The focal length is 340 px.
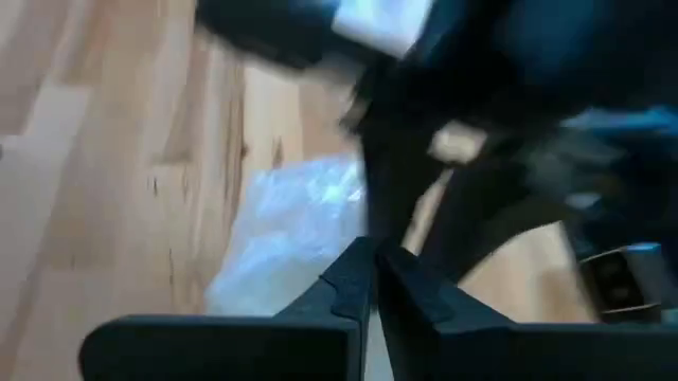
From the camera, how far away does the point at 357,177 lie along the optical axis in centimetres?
30.6

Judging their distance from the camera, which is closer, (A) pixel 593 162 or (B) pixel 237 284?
(A) pixel 593 162

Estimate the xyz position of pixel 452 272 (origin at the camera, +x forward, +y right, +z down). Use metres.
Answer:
(0.148, 0.048, 0.034)

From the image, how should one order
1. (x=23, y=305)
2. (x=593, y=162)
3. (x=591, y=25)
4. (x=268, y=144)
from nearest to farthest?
(x=591, y=25) < (x=593, y=162) < (x=23, y=305) < (x=268, y=144)

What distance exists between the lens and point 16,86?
289 mm

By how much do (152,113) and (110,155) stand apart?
0.168 ft

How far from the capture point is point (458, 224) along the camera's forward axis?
145 mm

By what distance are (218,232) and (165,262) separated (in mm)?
42

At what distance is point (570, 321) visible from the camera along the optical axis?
275mm

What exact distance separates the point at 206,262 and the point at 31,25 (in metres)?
0.288

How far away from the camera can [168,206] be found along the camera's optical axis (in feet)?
0.878

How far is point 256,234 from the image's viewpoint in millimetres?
268

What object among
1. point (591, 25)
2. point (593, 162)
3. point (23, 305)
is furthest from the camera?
point (23, 305)

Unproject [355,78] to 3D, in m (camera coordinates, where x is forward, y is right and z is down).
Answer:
(0.115, 0.004, -0.039)

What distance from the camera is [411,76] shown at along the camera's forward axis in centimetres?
11.2

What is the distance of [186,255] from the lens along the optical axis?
252 mm

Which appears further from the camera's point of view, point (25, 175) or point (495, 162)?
point (25, 175)

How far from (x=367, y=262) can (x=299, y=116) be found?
26.8 cm

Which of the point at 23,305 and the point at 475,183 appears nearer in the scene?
the point at 475,183

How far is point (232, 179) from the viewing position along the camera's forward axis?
0.946ft

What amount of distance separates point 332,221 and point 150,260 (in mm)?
137

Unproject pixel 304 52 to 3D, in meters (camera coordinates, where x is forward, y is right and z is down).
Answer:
(0.107, -0.012, -0.045)

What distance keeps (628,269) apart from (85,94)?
467 millimetres
